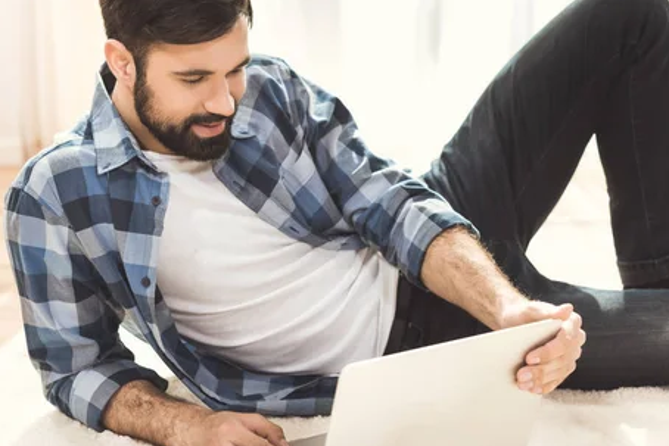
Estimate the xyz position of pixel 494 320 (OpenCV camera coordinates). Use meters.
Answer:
(0.19, 0.11, 1.39)

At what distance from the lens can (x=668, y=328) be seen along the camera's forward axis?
1579mm

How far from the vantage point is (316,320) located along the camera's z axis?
1517 millimetres

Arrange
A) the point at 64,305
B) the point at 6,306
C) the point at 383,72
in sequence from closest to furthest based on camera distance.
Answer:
the point at 64,305 < the point at 6,306 < the point at 383,72

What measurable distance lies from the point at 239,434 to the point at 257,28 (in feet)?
7.67

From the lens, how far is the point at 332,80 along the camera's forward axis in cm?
355

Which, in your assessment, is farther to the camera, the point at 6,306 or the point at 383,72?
the point at 383,72

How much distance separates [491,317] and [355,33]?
86.4 inches

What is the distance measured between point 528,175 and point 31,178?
708 mm

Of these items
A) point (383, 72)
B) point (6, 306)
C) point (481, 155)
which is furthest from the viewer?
point (383, 72)

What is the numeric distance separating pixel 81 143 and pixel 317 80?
7.02 ft

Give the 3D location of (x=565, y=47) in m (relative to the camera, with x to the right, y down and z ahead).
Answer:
(0.33, -0.25, 1.67)

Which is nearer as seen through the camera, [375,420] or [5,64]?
[375,420]

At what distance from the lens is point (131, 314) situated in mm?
1468

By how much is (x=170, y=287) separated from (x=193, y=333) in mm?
79

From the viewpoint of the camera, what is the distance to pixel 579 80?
5.52 ft

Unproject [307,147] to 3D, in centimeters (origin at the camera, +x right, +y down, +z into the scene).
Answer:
(-4, -10, 158)

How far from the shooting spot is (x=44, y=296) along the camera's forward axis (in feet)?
4.69

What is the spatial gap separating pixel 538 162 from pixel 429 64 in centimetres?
183

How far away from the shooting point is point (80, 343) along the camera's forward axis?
4.78ft

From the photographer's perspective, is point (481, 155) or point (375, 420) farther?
point (481, 155)

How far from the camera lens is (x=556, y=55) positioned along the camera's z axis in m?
1.68

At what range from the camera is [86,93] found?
3.55 metres
